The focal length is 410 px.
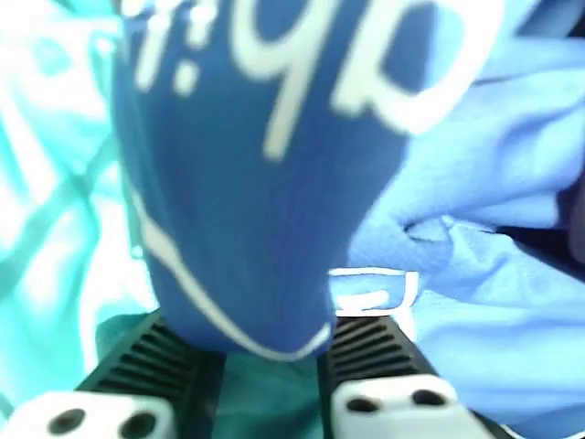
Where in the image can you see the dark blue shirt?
[257,183]

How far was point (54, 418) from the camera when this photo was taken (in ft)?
0.23

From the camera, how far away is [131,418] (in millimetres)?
71

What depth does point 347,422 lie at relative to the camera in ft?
0.23

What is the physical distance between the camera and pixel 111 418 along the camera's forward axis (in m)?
0.07

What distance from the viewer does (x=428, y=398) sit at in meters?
0.08
